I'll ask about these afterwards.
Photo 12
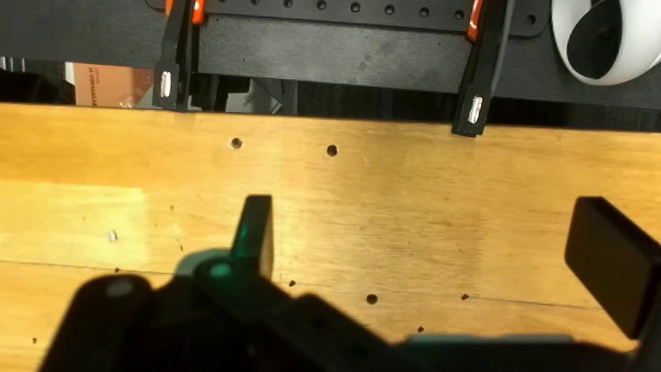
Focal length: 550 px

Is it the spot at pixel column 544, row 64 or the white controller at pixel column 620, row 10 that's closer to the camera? white controller at pixel column 620, row 10
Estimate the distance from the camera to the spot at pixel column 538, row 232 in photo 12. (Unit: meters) 0.464
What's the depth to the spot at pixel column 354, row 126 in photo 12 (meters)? 0.468
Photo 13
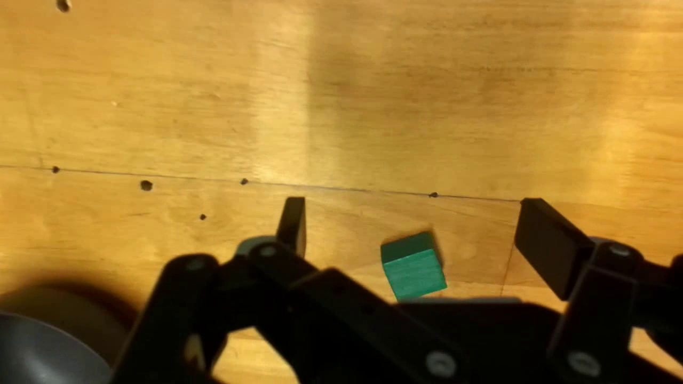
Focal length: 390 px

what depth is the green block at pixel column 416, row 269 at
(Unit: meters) 0.319
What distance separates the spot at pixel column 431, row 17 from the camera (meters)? 0.283
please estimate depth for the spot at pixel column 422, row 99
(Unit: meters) 0.299
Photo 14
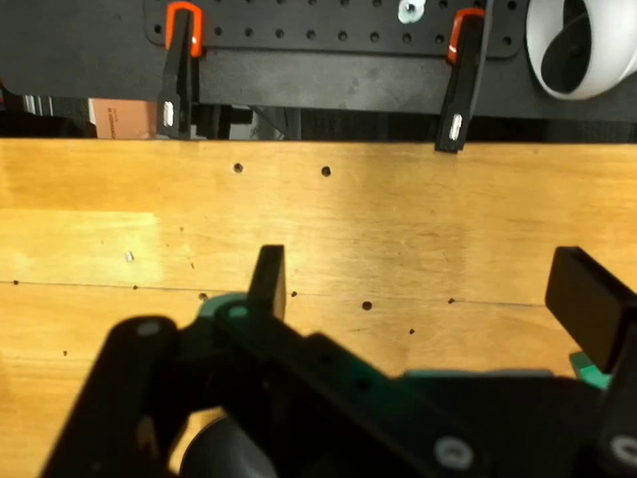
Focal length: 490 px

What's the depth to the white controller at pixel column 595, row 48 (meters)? 0.341
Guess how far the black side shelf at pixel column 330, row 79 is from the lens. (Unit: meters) 0.436
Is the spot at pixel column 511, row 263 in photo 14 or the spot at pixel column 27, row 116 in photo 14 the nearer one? spot at pixel column 511, row 263 in photo 14
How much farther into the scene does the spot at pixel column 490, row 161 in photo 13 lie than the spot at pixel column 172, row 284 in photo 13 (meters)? 0.212
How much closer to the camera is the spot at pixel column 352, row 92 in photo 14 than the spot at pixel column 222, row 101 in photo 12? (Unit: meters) 0.084
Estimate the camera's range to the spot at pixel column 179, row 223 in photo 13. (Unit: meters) 0.344
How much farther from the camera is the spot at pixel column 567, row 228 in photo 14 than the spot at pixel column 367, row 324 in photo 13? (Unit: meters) 0.357
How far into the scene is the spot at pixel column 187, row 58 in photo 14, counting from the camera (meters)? 0.426
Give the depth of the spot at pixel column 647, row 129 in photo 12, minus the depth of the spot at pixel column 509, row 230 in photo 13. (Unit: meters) 0.138
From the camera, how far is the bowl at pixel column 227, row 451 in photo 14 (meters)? 0.504
